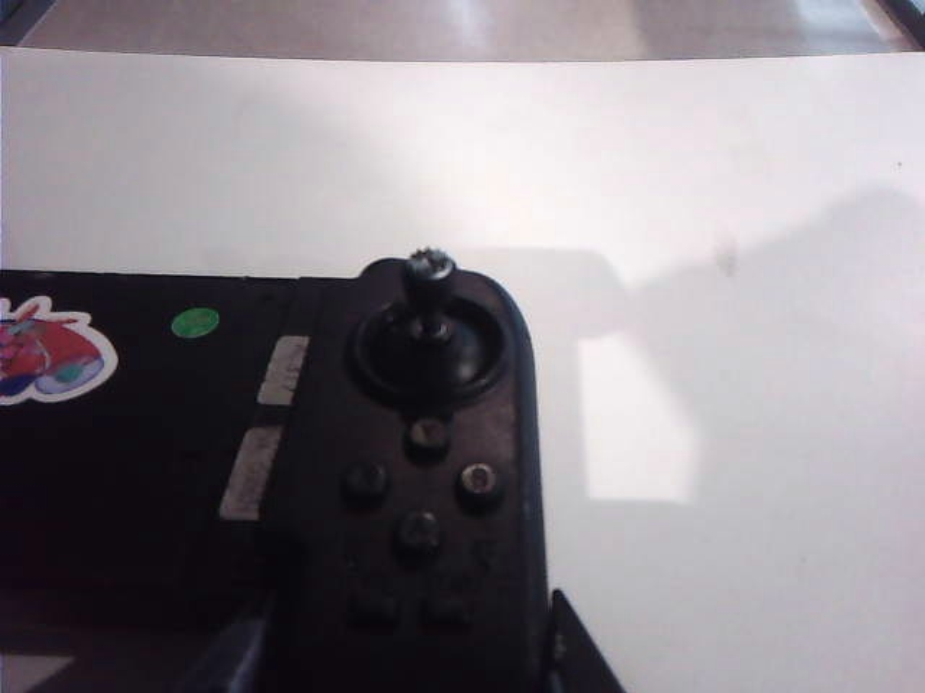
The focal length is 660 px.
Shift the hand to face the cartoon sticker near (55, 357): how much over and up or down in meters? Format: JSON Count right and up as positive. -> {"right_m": -0.081, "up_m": 0.006}
